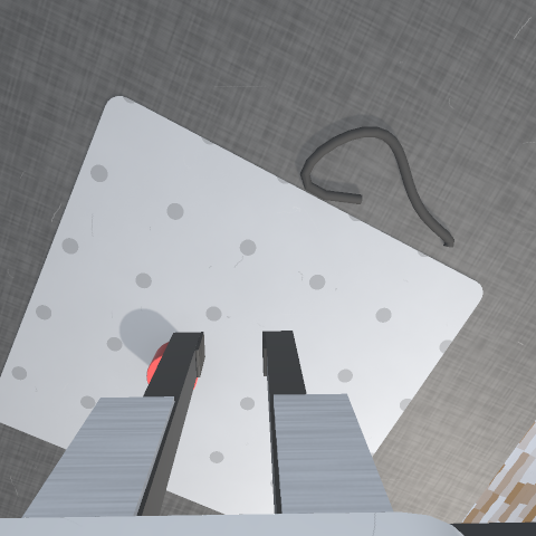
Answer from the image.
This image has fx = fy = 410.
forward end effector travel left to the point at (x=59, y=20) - 13.5 cm
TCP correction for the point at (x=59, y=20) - left 11.4 cm / up 15.7 cm
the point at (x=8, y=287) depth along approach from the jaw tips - 13.6 cm
